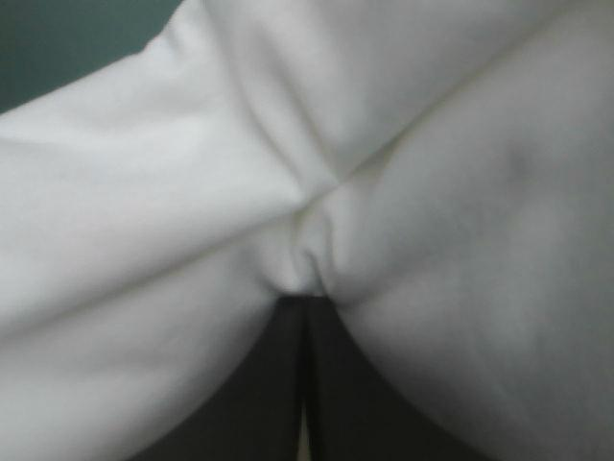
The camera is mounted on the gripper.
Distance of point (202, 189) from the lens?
4in.
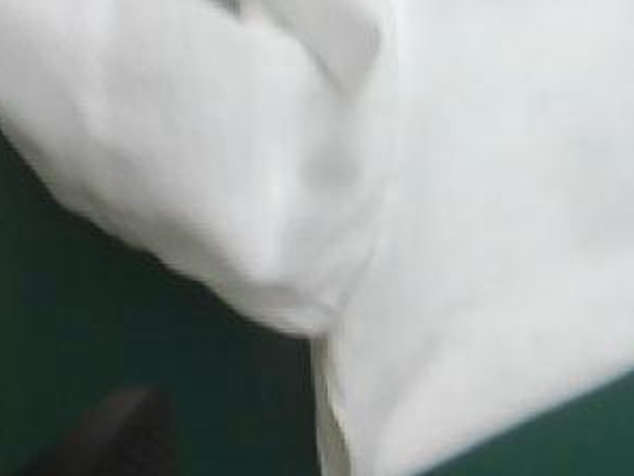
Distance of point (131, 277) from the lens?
9in.
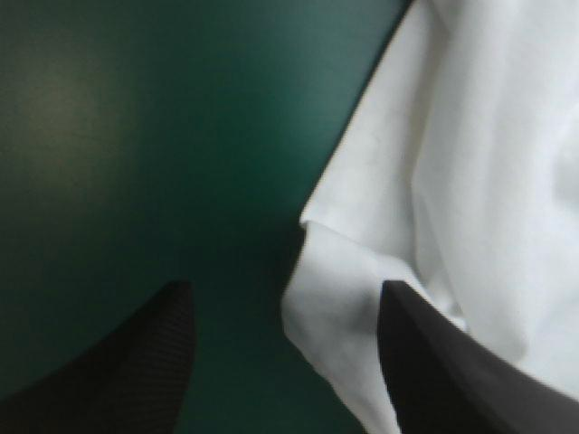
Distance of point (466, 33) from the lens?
5in.
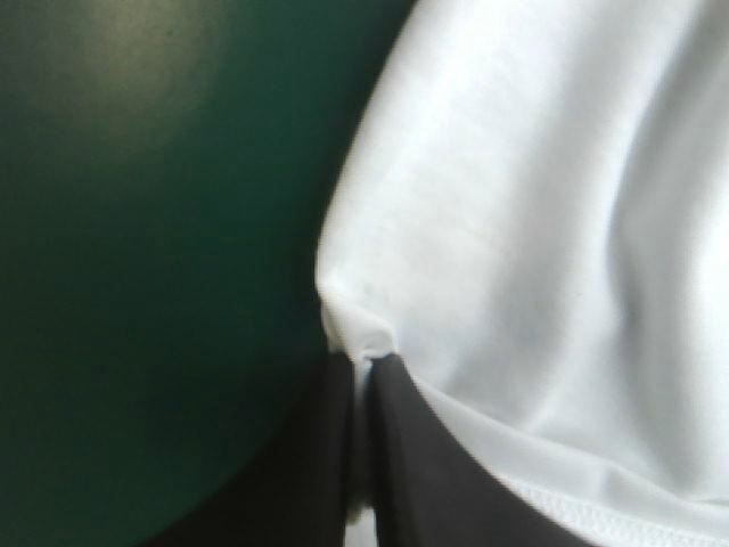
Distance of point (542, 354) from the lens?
4in.
